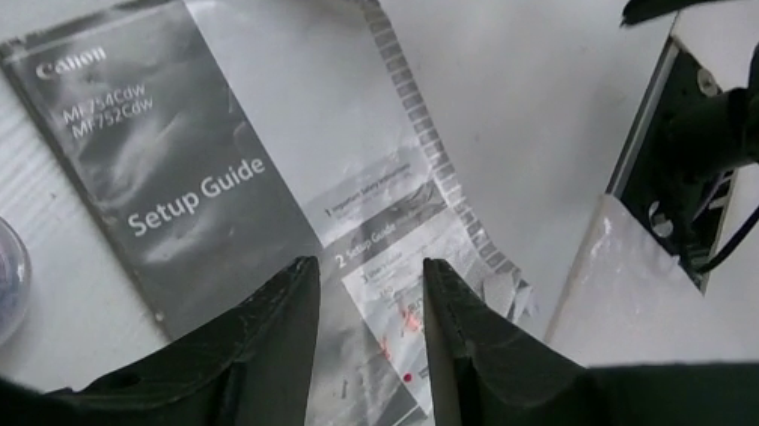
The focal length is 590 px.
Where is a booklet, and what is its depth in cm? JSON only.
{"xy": [240, 128], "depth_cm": 29.9}
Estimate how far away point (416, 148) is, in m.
0.35
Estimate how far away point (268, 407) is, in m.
0.09
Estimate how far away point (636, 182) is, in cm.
46.8
